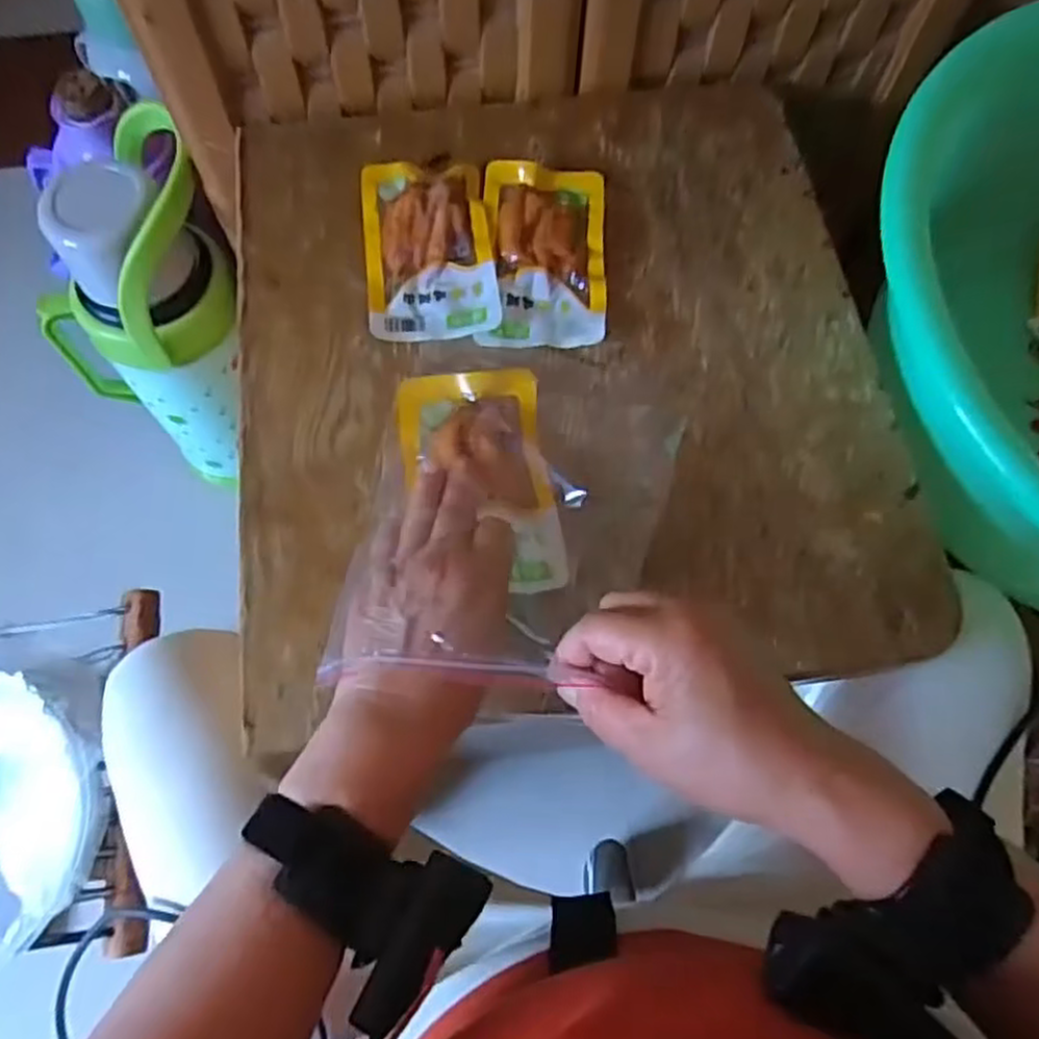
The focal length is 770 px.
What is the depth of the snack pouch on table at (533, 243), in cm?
50.2
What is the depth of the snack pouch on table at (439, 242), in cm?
50.4
